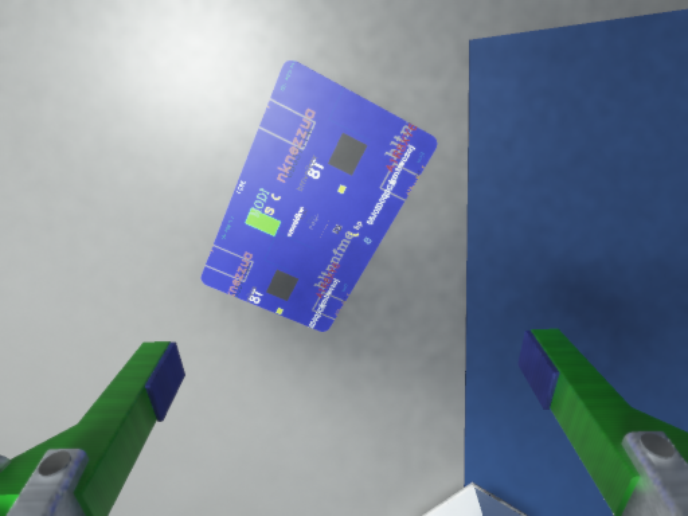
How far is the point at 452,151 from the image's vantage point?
129mm

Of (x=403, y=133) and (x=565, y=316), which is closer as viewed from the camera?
(x=403, y=133)

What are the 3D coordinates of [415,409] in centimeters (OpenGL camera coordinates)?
(3.3, -6.9, -18.0)

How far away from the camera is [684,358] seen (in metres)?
0.164

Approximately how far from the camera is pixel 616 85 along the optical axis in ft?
0.389

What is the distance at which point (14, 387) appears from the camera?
0.175m

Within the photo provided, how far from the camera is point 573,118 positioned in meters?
0.123

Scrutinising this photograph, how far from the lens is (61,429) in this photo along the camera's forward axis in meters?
0.187

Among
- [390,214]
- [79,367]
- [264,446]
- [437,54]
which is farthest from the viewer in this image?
[264,446]

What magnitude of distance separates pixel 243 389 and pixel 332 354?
4.4 centimetres

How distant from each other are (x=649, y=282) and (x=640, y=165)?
0.048m

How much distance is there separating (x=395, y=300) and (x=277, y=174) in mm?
66

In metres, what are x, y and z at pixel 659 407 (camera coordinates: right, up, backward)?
(0.142, -0.067, -0.177)

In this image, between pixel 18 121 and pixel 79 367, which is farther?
pixel 79 367

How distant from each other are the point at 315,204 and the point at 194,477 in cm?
16.1

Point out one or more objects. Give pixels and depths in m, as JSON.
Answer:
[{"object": "card", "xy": [313, 198], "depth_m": 0.135}]

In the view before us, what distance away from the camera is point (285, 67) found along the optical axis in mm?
117

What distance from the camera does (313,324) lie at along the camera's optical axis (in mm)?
158
